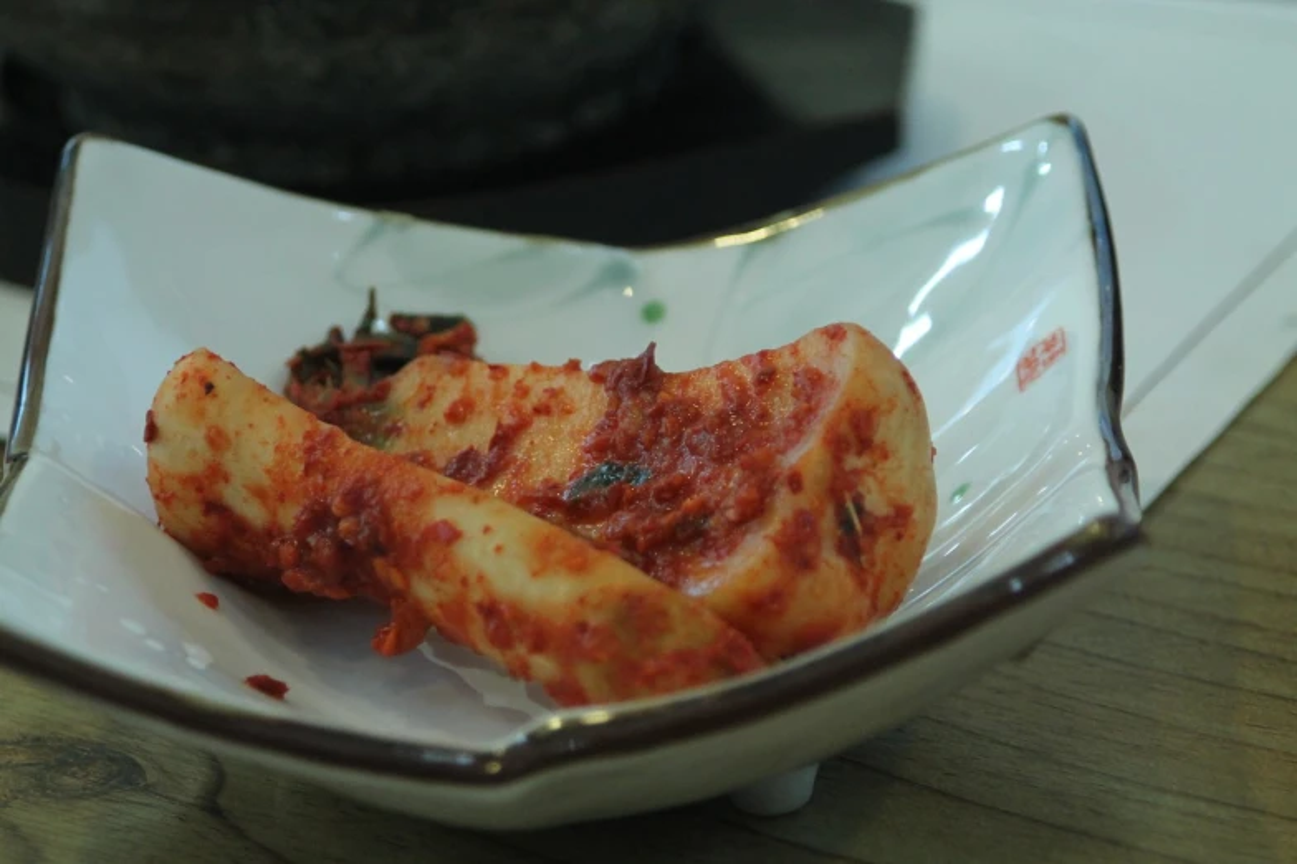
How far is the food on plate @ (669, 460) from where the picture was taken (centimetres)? 20.6 cm
